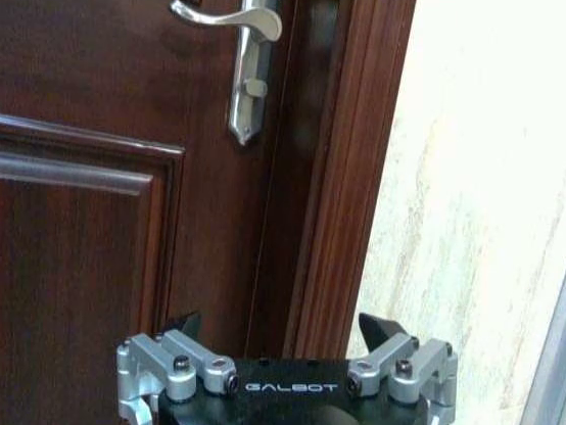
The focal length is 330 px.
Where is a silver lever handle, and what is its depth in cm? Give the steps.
Position in the image: (263, 20)
Edges: (179, 16), (281, 26)
Apparent size = √((281 - 179)² + (26 - 16)²) = 102 px
Real size ≈ 11.1 cm
Depth = focal length × real size / apparent size = 330 × 11.1 / 102 = 35.9 cm
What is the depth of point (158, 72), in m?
0.371
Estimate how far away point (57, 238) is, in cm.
36.7
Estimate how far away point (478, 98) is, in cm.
42.7
